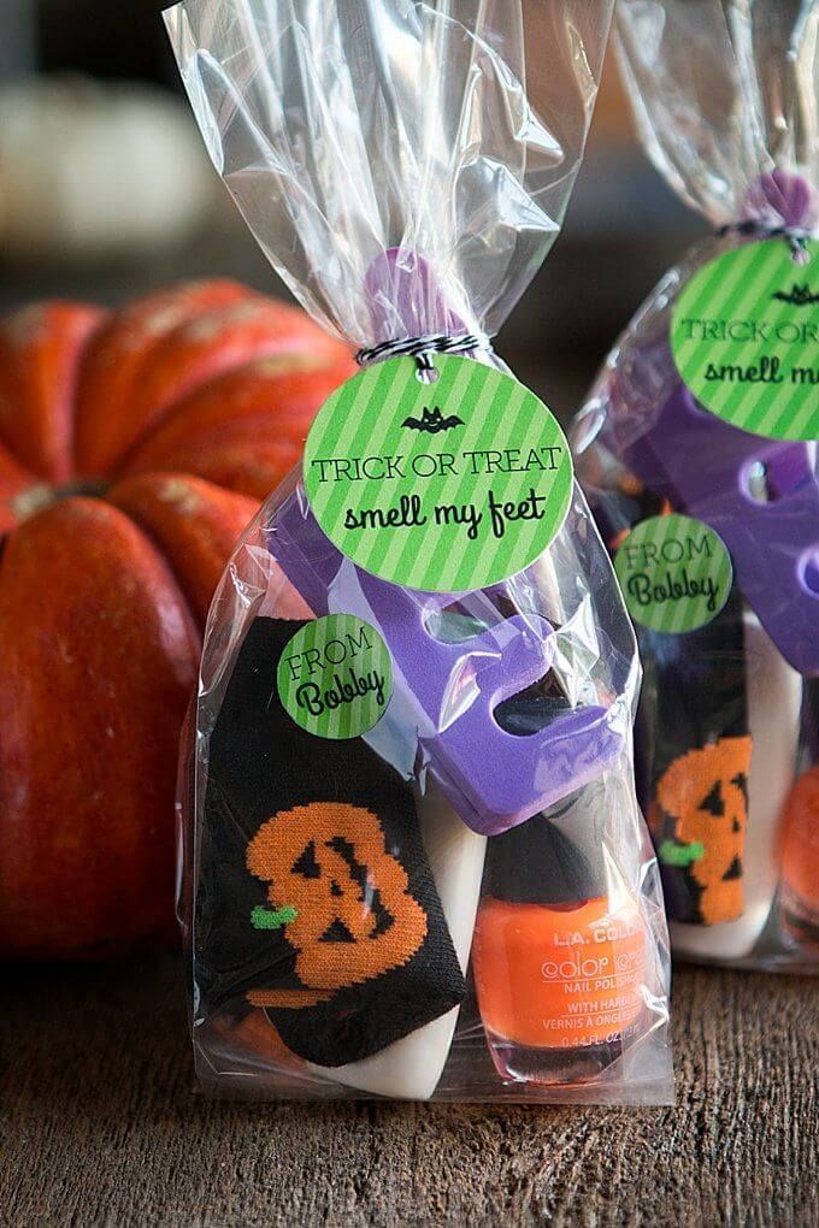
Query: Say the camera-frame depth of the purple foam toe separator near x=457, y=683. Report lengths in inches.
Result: approx. 16.2 in
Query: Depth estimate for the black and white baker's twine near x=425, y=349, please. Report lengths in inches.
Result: approx. 16.9 in
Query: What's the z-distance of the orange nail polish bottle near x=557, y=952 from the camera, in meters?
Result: approx. 0.413 m
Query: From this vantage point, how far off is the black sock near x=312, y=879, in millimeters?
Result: approx. 415 mm
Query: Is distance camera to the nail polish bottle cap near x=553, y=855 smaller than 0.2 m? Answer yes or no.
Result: no
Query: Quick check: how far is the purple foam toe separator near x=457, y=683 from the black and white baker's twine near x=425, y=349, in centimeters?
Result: approx. 6.9 cm
